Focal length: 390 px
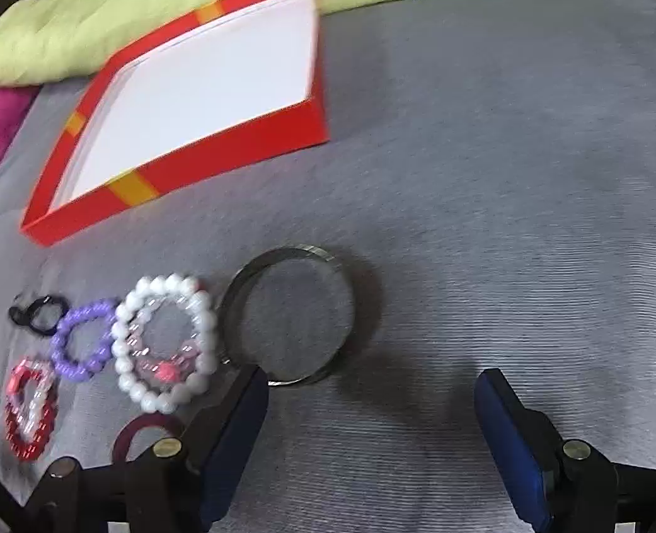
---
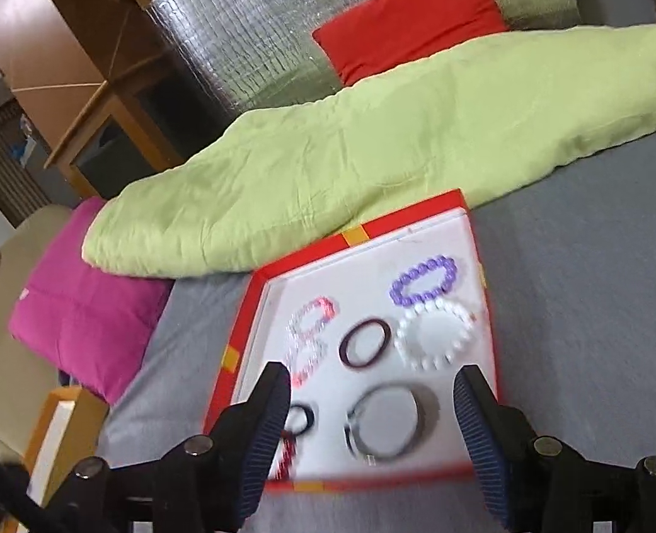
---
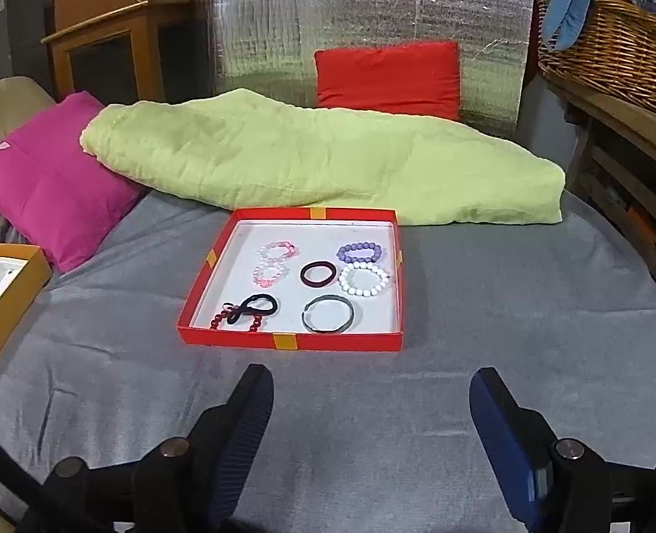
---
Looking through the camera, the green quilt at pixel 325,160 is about 65 centimeters away.
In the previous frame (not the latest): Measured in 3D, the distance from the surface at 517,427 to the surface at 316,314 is 32 centimeters.
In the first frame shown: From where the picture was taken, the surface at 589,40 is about 24 centimeters away.
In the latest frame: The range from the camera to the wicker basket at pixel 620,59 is 52 centimeters.
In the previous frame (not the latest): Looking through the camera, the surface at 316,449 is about 28 centimeters away.
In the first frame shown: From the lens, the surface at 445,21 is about 29 centimeters away.
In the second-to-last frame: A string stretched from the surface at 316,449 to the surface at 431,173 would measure 30 centimeters.
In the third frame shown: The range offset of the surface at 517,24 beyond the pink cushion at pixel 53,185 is 24 centimeters.
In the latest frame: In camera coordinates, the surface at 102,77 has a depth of 96 centimeters.
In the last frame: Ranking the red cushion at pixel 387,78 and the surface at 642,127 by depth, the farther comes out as the red cushion at pixel 387,78.
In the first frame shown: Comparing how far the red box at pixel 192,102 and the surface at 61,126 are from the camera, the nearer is the red box at pixel 192,102.
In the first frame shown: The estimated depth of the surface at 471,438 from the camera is 12 centimeters.
